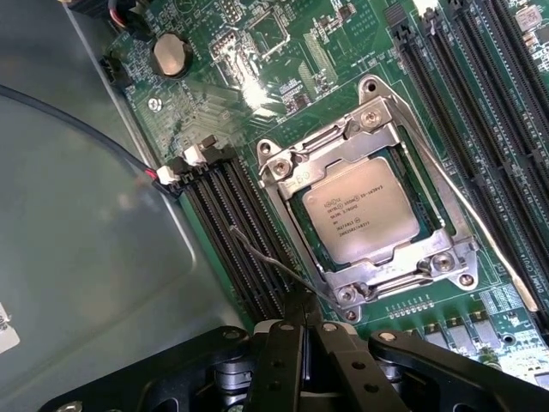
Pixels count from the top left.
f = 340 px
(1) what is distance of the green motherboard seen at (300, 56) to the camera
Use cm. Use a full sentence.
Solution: In this image, the depth of the green motherboard seen at (300, 56) is roughly 15 cm.
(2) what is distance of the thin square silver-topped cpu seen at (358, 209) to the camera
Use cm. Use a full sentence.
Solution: In this image, the depth of the thin square silver-topped cpu seen at (358, 209) is roughly 15 cm.
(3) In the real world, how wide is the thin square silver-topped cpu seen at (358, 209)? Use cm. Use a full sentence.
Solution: The span of the thin square silver-topped cpu seen at (358, 209) from edge to edge is 4 cm.
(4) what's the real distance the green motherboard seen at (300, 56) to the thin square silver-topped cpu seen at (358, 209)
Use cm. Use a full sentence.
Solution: Taking depth into account, the green motherboard seen at (300, 56) and the thin square silver-topped cpu seen at (358, 209) are 7 cm apart.
